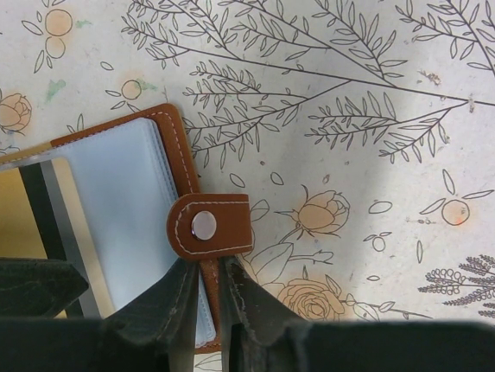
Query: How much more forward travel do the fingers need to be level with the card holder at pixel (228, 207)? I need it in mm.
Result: approx. 8 mm
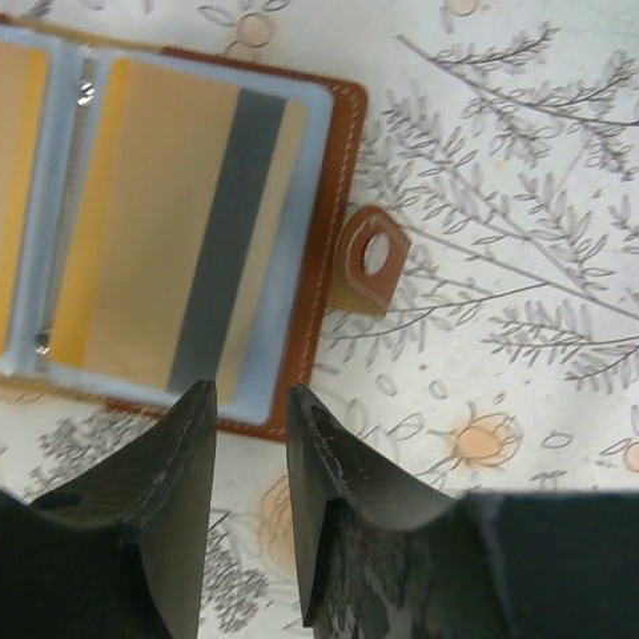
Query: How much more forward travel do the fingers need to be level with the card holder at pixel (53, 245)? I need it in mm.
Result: approx. 38 mm
